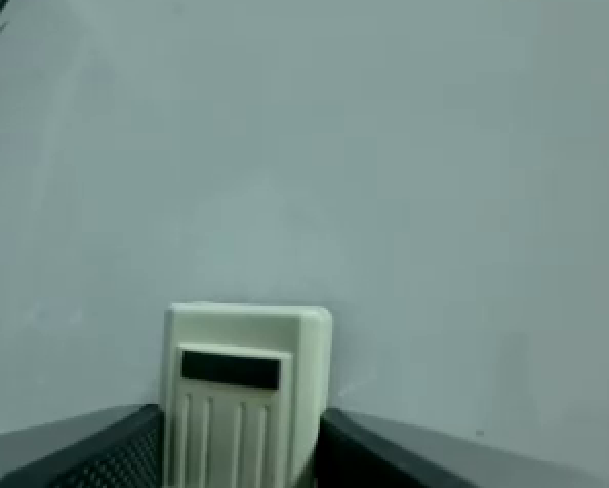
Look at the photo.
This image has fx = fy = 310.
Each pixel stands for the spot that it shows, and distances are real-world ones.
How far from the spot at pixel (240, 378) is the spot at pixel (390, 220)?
8.0 centimeters.
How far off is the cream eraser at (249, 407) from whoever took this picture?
8.0 centimeters.
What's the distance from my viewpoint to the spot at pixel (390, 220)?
12.1 centimeters.
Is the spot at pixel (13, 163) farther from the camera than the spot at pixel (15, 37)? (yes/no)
No.
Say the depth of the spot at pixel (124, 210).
13.1 centimeters.
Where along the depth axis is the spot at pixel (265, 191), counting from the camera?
12.8 centimeters.
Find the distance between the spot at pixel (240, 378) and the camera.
8.4 centimeters.
